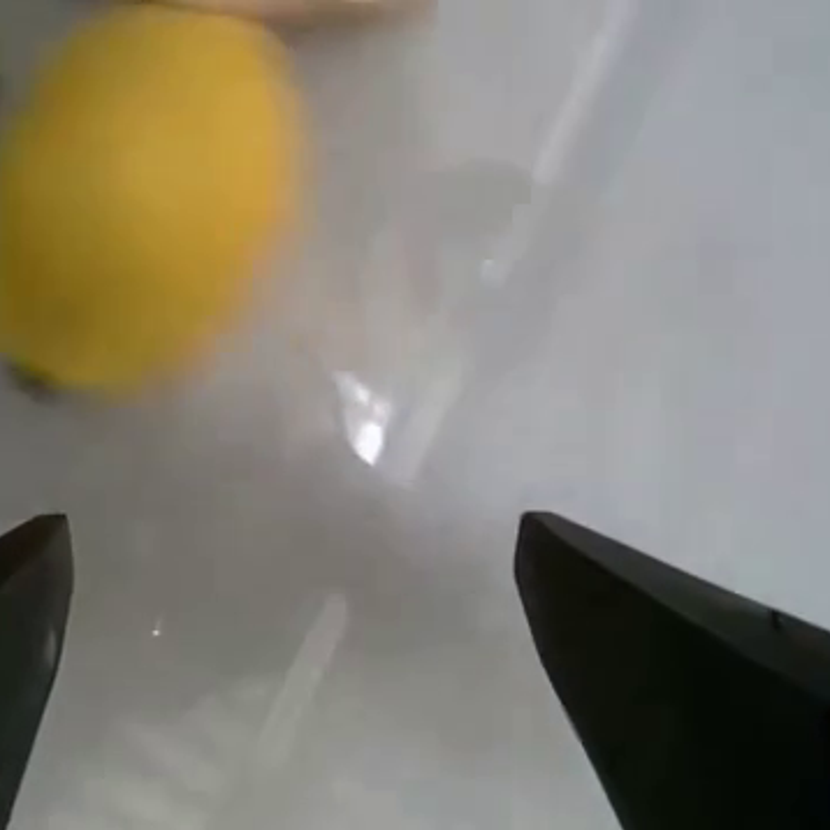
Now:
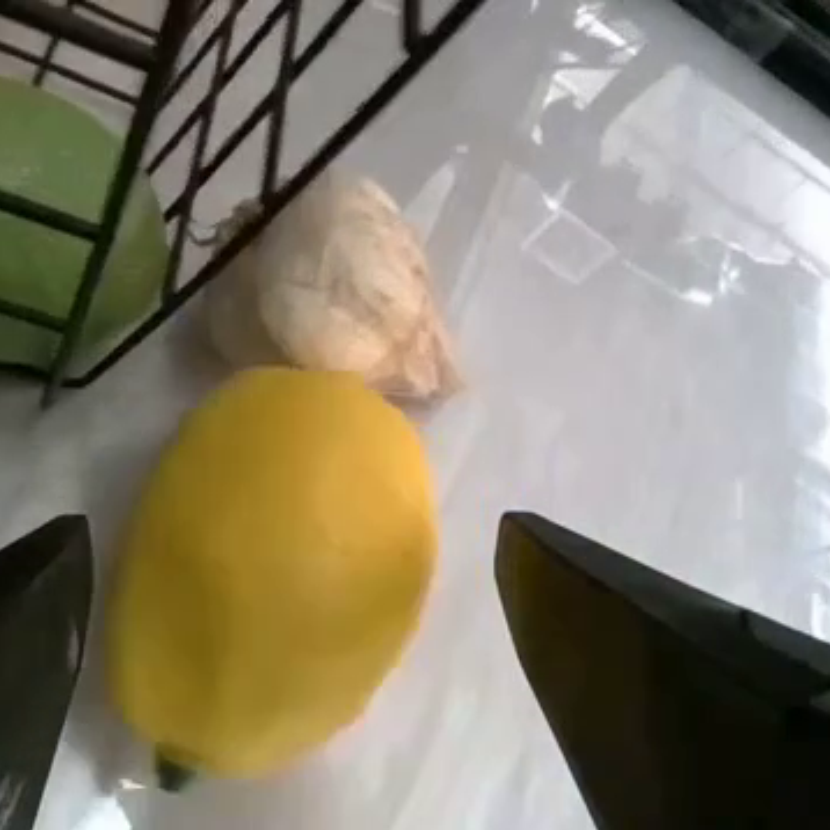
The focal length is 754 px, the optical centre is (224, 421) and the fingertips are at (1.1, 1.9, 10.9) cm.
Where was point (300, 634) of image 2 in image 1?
[100, 264]
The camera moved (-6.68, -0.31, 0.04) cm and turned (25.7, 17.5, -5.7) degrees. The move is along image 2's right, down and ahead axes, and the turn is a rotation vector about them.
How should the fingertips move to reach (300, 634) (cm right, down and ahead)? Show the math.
Same point in image 1: (100, 264)
Lens distortion: small
Corrected for the turn = (100, 264) rotated by (-25.7, -17.5, 5.7) degrees = (-162, 586)
Parallax in x = -162 - 300 = -462 px
Pixels from centre = -162 - 224 = -386 px
Depth = (focal length * move right - pixels from centre * move ahead) / parallax = (754 * (-6.68) - (-386) * 0.04) / (-462) = (-5036.72 - (-15.44)) / (-462) = -5021.28 / (-462) = 10.9 cm
Right of the camera = (x - centre x) * depth / focal length = (300 - 224) * 10.9 / 754 = 1.1 cm
Down from the camera = (y - centre y) * depth / focal length = (634 - 421) * 10.9 / 754 = 3.1 cm
From the fingertips = (right, down, depth) - fingertips = (1.1, 3.1, 10.9) - (1.1, 1.9, 10.9) = (0.0, 1.2, 0.0) cm
Between the fingers? maybe
